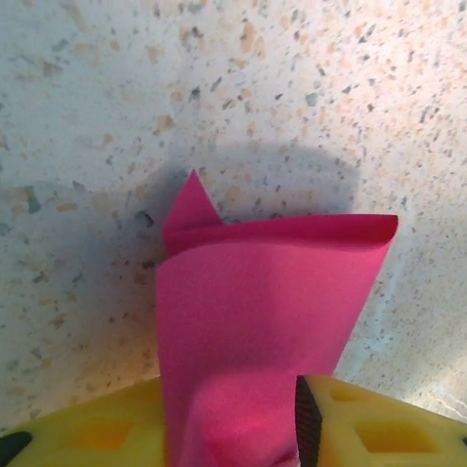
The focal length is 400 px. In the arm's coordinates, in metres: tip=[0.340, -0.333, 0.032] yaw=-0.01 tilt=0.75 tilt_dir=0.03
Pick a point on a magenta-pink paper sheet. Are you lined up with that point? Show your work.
Magenta-pink paper sheet: pixel (251, 307)
Where the gripper would land if lowered vertically: (232, 380)
Error right in the image ≈ 0.006 m
Error up in the image ≈ 0.018 m
Image right, in the arm's axes = (cos(yaw), sin(yaw)) = (cos(-0.01), sin(-0.01)) = (1.000, -0.010)
Image up, in the arm's axes = (-sin(yaw), cos(yaw)) = (0.010, 1.000)
Move = error right × image right + error up × image up = 0.006 × (1.000, -0.010) + 0.018 × (0.010, 1.000) = (0.006, 0.018) m
Target = tip + move = (0.340, -0.333) + (0.006, 0.018) = (0.346, -0.315) m
Distance to move = √(0.006² + 0.018²) = 0.019 m
Lined up (within 0.02 m)? 0.019 < 0.02, so yes
